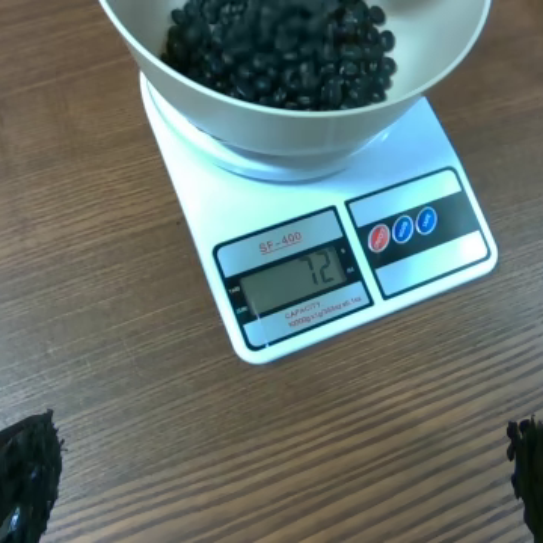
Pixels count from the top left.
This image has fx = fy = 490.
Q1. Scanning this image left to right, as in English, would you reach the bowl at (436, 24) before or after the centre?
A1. after

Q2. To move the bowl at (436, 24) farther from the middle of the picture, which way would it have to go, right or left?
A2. right

